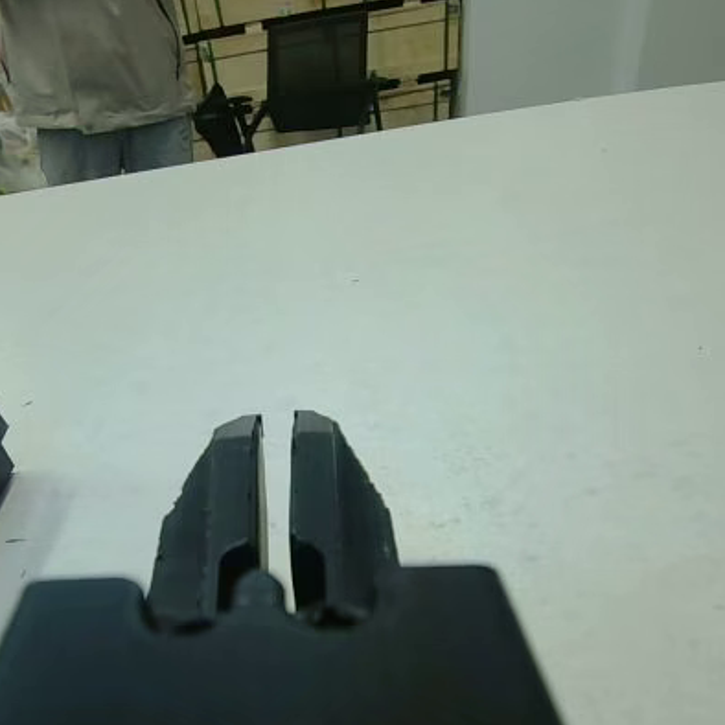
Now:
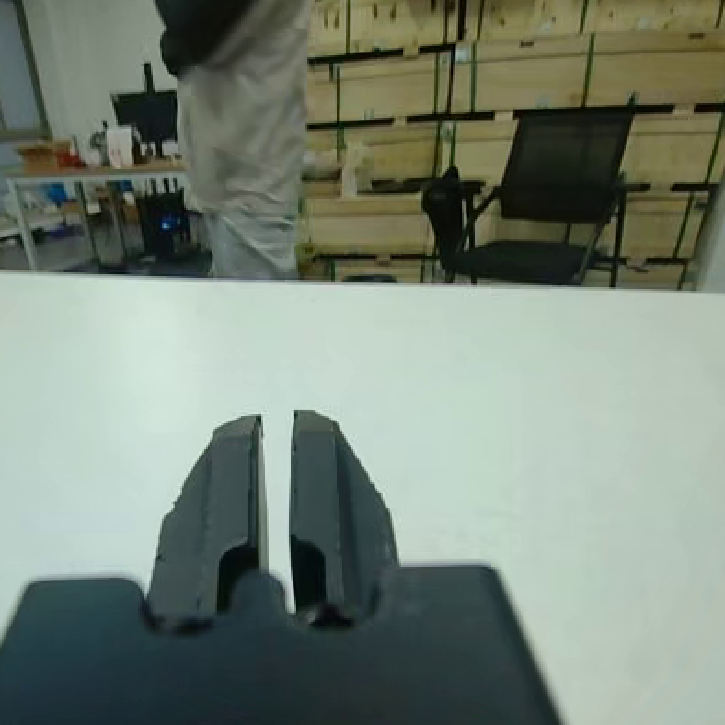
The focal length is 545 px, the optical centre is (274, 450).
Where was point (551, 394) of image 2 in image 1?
[253, 214]
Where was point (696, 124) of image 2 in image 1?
[425, 13]
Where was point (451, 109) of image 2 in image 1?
[202, 26]
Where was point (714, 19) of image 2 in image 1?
out of view
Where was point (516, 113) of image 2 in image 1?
[264, 23]
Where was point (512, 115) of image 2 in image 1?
[261, 25]
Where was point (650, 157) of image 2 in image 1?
[393, 52]
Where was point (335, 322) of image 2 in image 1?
[70, 209]
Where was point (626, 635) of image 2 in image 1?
[267, 334]
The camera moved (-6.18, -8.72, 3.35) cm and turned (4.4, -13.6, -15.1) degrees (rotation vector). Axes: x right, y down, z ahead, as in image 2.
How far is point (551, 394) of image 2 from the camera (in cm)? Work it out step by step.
Same point in image 1: (253, 214)
Lens distortion: small
Corrected for the turn = (253, 214) rotated by (-4.4, 13.6, 15.1) degrees = (439, 275)
Shift in y = 275 - 394 = -119 px
Pixels from centre = 275 - 450 = -175 px
Depth = (focal length * move down - pixels from centre * move ahead) / shift = (545 * (-8.72) - (-175) * 3.35) / (-119) = (-4752.4 - (-586.25)) / (-119) = -4166.15 / (-119) = 35.0 cm
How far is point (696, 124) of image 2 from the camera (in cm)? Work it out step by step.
Same point in image 1: (425, 13)
Lens distortion: too large to triangulate
Depth by eye ~ 203.6 cm
